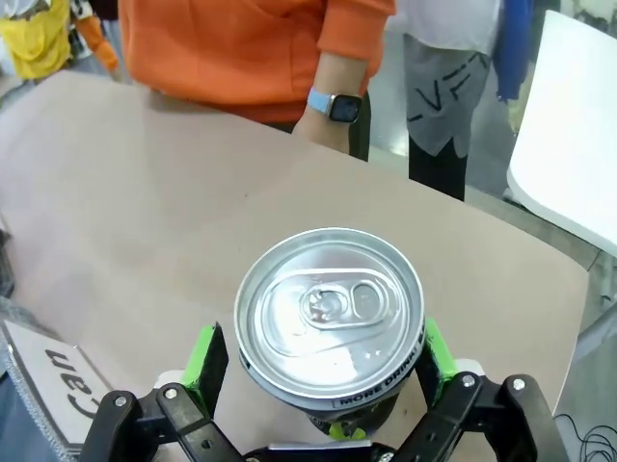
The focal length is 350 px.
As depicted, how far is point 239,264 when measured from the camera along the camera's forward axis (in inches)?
10.45

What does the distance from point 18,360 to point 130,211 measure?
20.2 cm

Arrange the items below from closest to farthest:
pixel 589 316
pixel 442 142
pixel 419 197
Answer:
pixel 419 197 → pixel 442 142 → pixel 589 316

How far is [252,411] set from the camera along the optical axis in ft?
0.639

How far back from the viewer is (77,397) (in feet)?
0.527

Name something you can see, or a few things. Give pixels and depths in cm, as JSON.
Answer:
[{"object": "dark can", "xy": [330, 313], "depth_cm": 9.4}]

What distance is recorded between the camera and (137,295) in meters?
0.256

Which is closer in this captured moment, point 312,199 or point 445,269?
point 445,269

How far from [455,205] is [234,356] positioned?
0.213 metres

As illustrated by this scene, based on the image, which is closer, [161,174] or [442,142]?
[161,174]

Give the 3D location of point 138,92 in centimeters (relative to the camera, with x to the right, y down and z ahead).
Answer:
(-28.4, -23.9, 49.7)

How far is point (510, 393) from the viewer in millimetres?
87

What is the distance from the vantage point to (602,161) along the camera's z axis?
0.304 m

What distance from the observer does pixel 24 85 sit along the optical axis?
5.261 ft

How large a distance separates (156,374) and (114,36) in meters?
2.204

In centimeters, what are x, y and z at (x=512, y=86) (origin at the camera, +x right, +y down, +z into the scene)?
(48.0, -35.8, 67.7)

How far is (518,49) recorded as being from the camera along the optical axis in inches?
23.53

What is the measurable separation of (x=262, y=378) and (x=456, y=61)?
0.737 m
